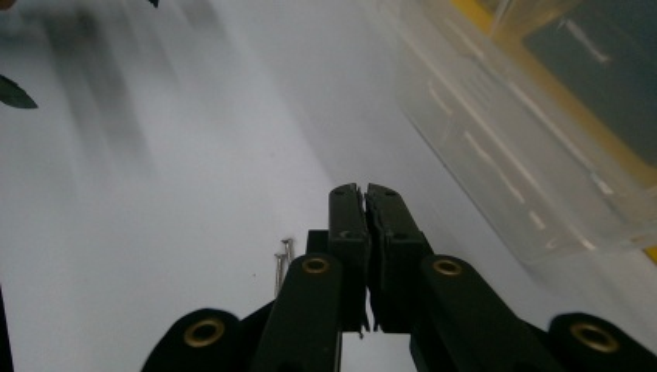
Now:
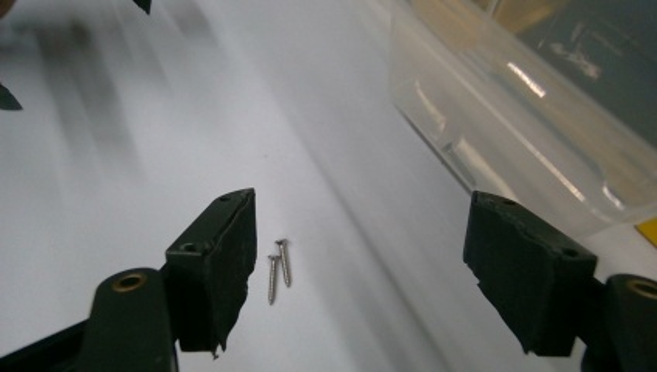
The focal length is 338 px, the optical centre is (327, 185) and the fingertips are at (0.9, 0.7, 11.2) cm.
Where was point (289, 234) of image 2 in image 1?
[294, 233]
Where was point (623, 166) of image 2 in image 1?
[619, 177]
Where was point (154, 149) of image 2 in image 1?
[164, 145]
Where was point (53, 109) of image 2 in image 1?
[64, 101]
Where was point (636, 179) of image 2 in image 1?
[631, 191]
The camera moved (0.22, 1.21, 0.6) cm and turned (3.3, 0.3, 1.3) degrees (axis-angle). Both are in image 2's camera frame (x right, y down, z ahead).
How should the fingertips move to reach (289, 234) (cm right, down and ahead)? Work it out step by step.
Same point in image 1: (294, 233)
Lens distortion: small
With the camera's turn undone = (294, 233) rotated by (-3.3, -0.3, -1.3) degrees = (293, 254)
Parallax in y = 254 - 234 = 20 px
Pixels from centre = 254 - 185 = 69 px
Depth = (focal length × move down - pixels from centre × move ahead) / parallax = (338 × 1.21 - 69 × 0.6) / 20 = (408.98 - 41.4) / 20 = 367.58 / 20 = 18.4 cm
Right of the camera = (x - centre x) × depth / focal length = (289 - 327) × 18.4 / 338 = -2.1 cm
Down from the camera = (y - centre y) × depth / focal length = (234 - 185) × 18.4 / 338 = 2.7 cm
Offset = (right, down, depth) - fingertips = (-2.1, 2.7, 18.4) - (0.9, 0.7, 11.2) = (-3.0, 2.0, 7.2) cm
Is that point where the fingertips would close? no
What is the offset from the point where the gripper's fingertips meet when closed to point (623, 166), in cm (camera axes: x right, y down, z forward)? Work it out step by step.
Same point in image 1: (619, 177)
Lens distortion: small
With the camera's turn undone = (619, 177) rotated by (-3.3, -0.3, -1.3) degrees = (616, 190)
Parallax in y = 190 - 166 = 24 px
Pixels from centre = 190 - 185 = 5 px
Depth = (focal length × move down - pixels from centre × move ahead) / parallax = (338 × 1.21 - 5 × 0.6) / 24 = (408.98 - 3) / 24 = 405.98 / 24 = 16.9 cm
Right of the camera ≈ 15.0 cm
Down from the camera ≈ -1.0 cm
Offset = (right, down, depth) - fingertips = (15.0, -1.0, 16.9) - (0.9, 0.7, 11.2) = (14.1, -1.7, 5.7) cm
Is that point where the fingertips would close? no
